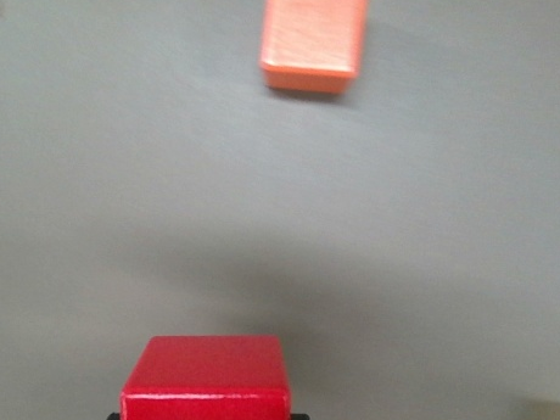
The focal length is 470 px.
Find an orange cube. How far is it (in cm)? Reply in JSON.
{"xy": [315, 11], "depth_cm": 24.0}
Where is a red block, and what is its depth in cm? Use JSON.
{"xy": [205, 401], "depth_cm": 13.3}
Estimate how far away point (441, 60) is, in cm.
28.4
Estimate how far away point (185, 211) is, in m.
0.316
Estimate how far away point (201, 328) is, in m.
0.328
